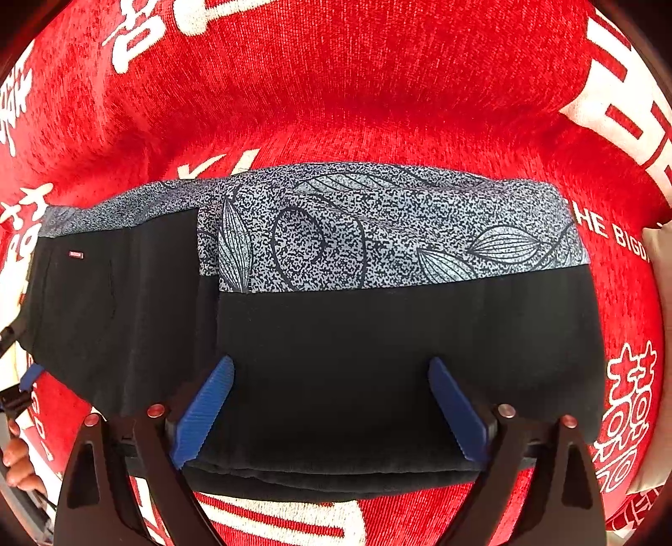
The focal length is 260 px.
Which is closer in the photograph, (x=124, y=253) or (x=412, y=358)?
(x=412, y=358)

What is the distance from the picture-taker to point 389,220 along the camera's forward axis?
122 millimetres

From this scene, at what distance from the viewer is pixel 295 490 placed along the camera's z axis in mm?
109

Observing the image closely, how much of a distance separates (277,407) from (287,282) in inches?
2.41

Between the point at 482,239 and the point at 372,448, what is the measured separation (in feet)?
0.380

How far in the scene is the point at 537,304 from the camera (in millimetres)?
113

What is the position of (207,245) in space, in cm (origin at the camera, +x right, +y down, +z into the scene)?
(-7.3, -2.2, 14.2)

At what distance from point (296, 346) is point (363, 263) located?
0.163 feet

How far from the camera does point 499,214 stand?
115 mm

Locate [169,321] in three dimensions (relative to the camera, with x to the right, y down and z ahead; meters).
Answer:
(-0.097, 0.023, 0.135)

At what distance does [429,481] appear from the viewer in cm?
9.5

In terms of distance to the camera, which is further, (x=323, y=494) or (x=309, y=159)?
(x=309, y=159)

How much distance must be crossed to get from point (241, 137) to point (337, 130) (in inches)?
3.57

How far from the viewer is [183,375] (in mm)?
125

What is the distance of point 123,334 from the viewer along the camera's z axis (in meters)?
0.140

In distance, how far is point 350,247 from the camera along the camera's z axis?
121 mm

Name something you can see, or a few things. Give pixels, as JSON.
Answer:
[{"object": "red printed blanket", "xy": [336, 83]}, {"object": "speckled leaf-print band", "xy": [398, 227]}]
